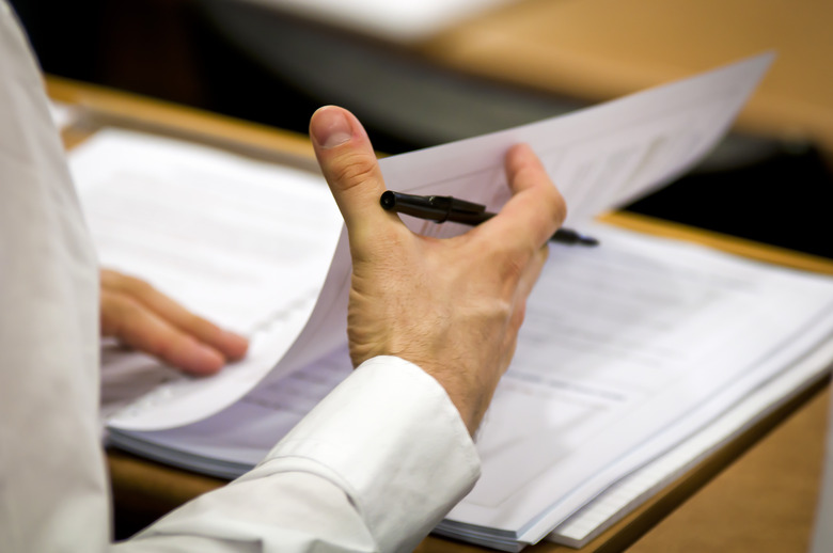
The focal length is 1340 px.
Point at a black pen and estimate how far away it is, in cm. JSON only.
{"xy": [460, 214], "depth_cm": 60.2}
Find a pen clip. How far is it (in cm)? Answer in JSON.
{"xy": [454, 206], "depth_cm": 59.7}
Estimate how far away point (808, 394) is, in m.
0.69
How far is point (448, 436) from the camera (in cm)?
54.5
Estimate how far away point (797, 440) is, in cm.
66.0
